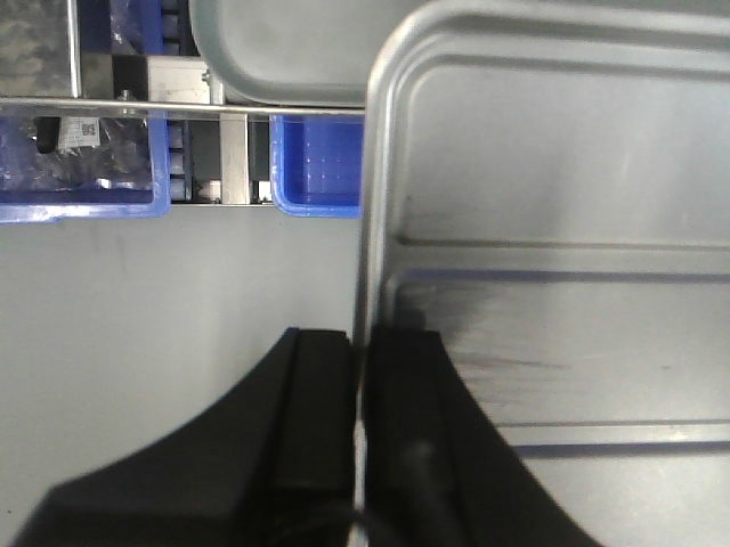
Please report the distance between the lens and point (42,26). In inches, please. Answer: 8.9
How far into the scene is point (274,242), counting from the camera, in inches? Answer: 40.0
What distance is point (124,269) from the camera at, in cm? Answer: 99.6
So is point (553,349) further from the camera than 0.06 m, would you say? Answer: yes
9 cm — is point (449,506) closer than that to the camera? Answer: yes
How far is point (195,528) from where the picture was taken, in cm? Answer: 5.3
